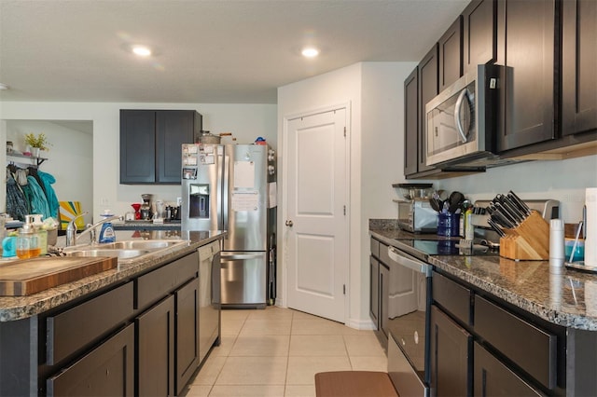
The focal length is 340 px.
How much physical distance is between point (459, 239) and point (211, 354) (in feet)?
6.51

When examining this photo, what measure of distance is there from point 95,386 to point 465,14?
2513 mm

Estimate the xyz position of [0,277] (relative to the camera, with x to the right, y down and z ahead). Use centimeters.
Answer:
(-79, 21, 91)

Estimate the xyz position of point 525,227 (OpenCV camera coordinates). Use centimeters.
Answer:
(100, 13, 151)

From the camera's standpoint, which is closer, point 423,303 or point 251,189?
point 423,303

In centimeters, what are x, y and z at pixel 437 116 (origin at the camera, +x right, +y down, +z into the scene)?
(90, -53, 223)

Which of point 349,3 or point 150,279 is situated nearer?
point 150,279

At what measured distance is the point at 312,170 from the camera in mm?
3520

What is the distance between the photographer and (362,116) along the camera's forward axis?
3176 millimetres

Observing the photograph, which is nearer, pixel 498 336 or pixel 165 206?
pixel 498 336

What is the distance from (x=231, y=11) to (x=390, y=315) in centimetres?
229

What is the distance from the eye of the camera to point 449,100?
2.01m

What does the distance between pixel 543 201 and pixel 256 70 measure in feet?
8.75

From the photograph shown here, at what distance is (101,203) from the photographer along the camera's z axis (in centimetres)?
457

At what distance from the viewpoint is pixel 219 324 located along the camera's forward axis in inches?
109

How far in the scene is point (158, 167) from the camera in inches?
169

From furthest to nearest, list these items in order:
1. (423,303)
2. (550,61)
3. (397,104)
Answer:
1. (397,104)
2. (423,303)
3. (550,61)

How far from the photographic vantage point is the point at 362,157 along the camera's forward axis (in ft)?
10.4

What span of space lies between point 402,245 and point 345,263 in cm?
124

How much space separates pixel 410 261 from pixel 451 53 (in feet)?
4.50

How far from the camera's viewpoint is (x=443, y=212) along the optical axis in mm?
2660

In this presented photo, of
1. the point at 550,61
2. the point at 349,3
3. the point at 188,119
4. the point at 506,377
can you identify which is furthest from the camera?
the point at 188,119

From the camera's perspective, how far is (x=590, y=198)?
121cm
